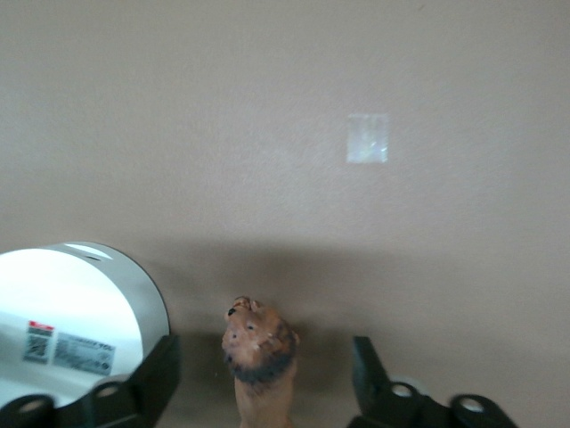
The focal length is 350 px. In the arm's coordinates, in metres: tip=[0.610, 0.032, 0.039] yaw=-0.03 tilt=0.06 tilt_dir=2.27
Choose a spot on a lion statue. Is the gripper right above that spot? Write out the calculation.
Lion statue: pixel (260, 357)
Going straight down, the gripper lands at: (266, 348)
Offset right in the image ≈ 0.000 m
Offset up in the image ≈ 0.004 m
Image right, in the arm's axes = (cos(yaw), sin(yaw)) = (cos(-0.03), sin(-0.03)) = (1.000, -0.030)
Image up, in the arm's axes = (-sin(yaw), cos(yaw)) = (0.030, 1.000)
Move = offset right * image right + offset up * image up = 0.000 * (1.000, -0.030) + 0.004 * (0.030, 1.000) = (0.000, 0.004) m
Goal = tip + move = (0.610, 0.032) + (0.000, 0.004) = (0.610, 0.036) m
Length of the move = sqrt(0.000^2 + 0.004^2) = 0.004 m
Lined up (within 0.02 m)? 0.004 < 0.02, so yes
